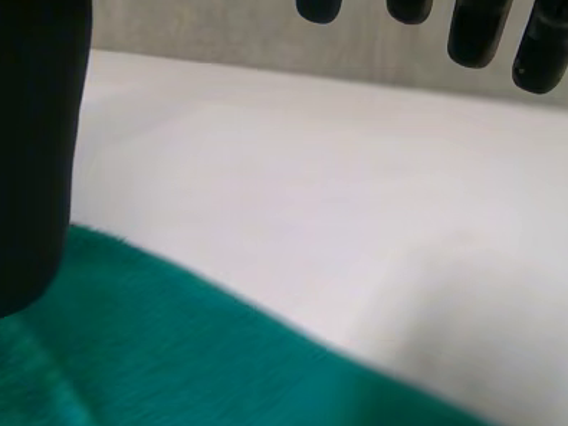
- In this photo, does point (255,23) lie less than 2000 mm from the point the shot was taken from? Reply YES or NO.
- YES
- What distance is point (462,271) from the camera at? Use a full sentence.
- The camera is separated from point (462,271) by 333 mm.
- Checking: how far is point (255,23) from point (462,271)? Use a full sentence.
- The estimated distance from point (462,271) to point (255,23) is 547 mm.
- Is point (327,206) less than 200 mm from the camera? Reply YES or NO.
- NO
- How far are point (332,82) and point (97,12) from each other? Use a full sentence.
- Taking depth into account, point (332,82) and point (97,12) are 422 mm apart.
